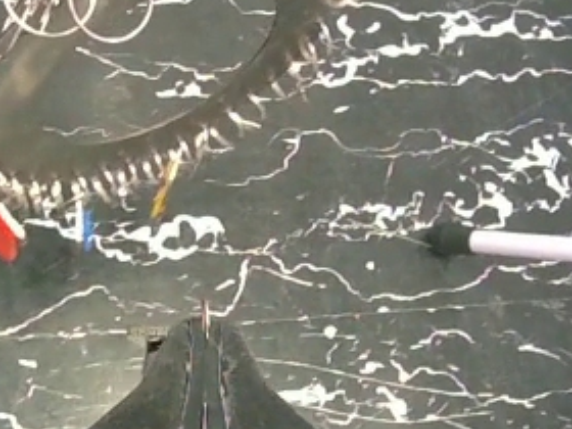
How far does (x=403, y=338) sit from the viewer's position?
18.41 inches

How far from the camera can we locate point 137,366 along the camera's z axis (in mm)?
415

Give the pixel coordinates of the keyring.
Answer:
[174, 154]

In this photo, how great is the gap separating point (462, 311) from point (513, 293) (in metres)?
0.039

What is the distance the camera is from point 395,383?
1.497 ft

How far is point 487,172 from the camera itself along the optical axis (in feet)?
1.731

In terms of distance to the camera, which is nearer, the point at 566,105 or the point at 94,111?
the point at 94,111

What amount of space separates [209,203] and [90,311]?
0.093 m

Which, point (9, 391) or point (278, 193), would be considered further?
point (278, 193)

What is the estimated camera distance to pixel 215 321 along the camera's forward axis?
1.434 feet

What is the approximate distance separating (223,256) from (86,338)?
0.293 ft

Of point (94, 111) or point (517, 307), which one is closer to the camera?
point (94, 111)

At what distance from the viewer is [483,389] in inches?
18.56

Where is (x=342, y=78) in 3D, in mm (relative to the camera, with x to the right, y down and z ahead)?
(35, -86, 520)

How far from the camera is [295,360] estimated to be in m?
0.443

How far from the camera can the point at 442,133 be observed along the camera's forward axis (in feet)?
1.729

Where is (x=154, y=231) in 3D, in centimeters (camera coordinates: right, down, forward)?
(-7.4, 1.0, 44.5)

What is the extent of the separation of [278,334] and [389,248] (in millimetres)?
89
